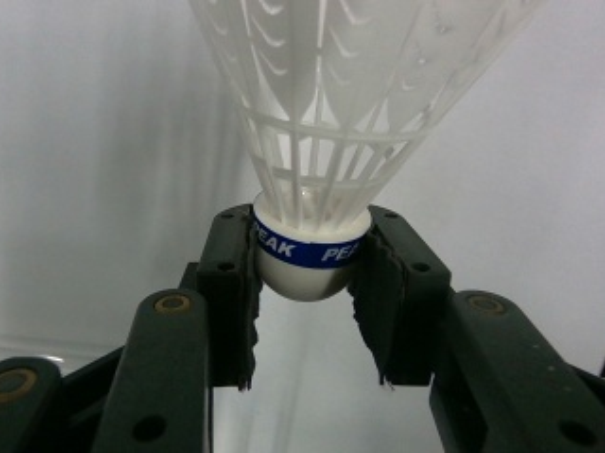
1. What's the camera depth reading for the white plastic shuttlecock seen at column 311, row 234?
I'd estimate 8.6 centimetres.
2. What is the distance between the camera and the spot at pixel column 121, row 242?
Around 16.4 centimetres.
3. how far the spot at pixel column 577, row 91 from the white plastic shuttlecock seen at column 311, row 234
Close to 15.5 centimetres.
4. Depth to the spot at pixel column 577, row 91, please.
Around 17.8 centimetres.
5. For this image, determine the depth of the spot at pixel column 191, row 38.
Somewhere near 14.9 centimetres.
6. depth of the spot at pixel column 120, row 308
The spot at pixel column 120, row 308 sits about 17.1 centimetres away.
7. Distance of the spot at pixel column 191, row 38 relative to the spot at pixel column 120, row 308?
They're about 11.4 centimetres apart.
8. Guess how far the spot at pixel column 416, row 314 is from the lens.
I'd say 7.9 centimetres.
